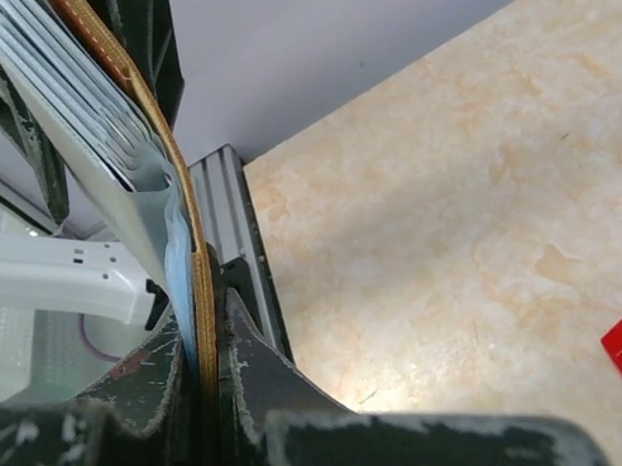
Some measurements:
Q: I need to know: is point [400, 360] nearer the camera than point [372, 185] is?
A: yes
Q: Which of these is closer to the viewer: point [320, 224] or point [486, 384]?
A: point [486, 384]
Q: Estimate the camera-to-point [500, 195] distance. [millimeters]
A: 539
